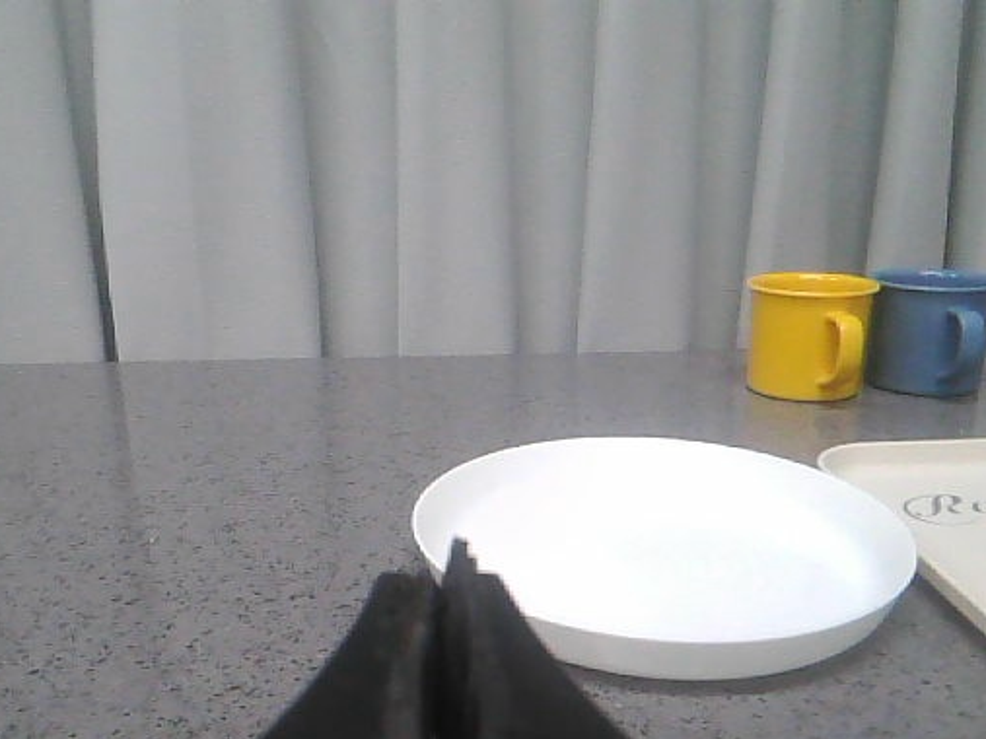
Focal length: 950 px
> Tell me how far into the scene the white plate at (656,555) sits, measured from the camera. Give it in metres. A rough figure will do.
0.39 m
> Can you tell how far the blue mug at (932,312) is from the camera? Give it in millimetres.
566 mm
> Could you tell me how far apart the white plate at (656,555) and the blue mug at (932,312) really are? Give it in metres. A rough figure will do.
0.29 m
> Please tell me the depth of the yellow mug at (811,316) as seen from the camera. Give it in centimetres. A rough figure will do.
56 cm
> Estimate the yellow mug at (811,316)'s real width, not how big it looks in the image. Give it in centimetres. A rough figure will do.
7 cm
